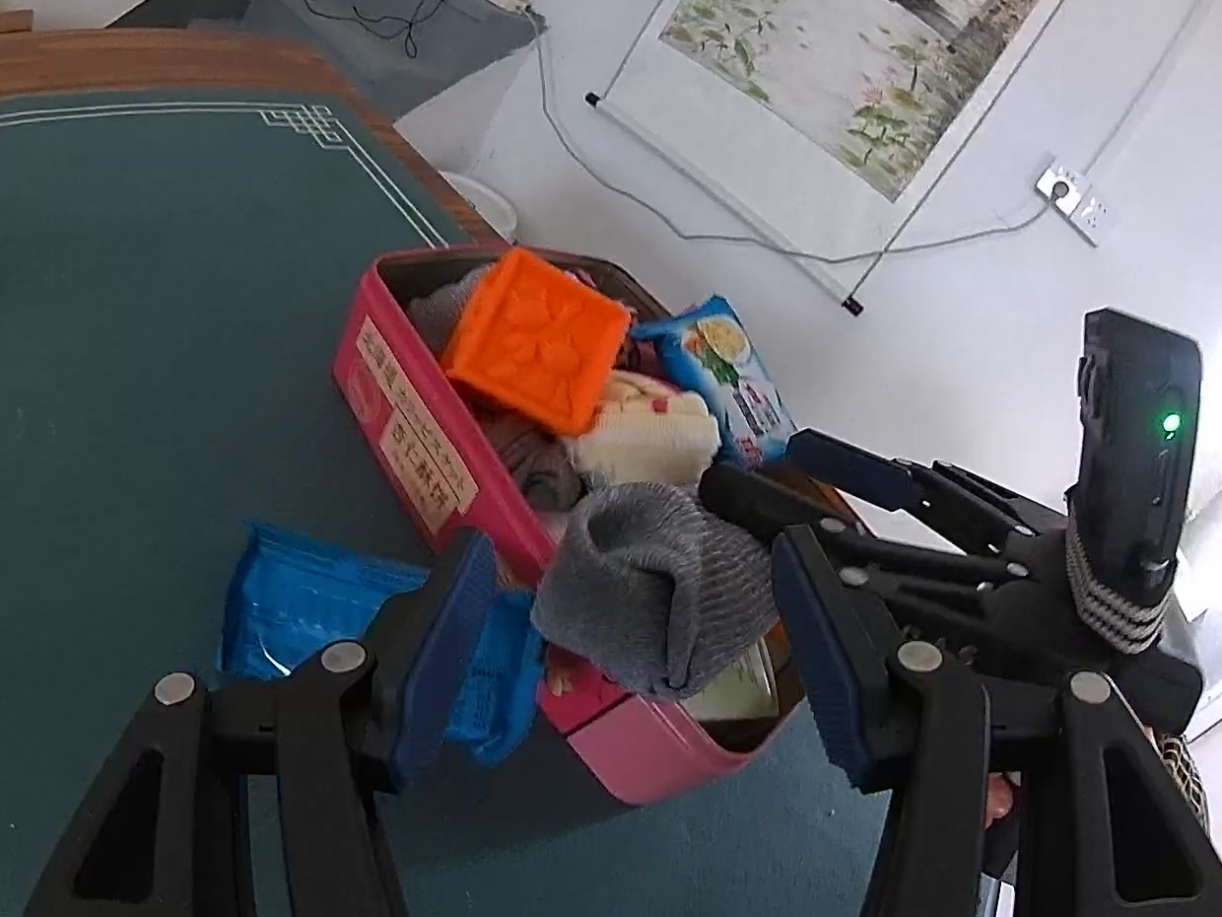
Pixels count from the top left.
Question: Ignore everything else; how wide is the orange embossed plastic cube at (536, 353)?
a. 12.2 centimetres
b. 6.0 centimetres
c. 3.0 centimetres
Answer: b. 6.0 centimetres

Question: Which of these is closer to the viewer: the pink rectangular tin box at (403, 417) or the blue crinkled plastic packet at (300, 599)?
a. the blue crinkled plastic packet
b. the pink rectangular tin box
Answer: a. the blue crinkled plastic packet

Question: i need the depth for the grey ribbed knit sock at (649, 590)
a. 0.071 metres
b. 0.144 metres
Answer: b. 0.144 metres

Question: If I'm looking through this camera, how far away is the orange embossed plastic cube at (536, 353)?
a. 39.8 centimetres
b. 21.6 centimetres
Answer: b. 21.6 centimetres

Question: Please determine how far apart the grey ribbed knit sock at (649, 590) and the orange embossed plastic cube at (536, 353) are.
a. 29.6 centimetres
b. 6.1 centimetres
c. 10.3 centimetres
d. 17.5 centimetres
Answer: c. 10.3 centimetres

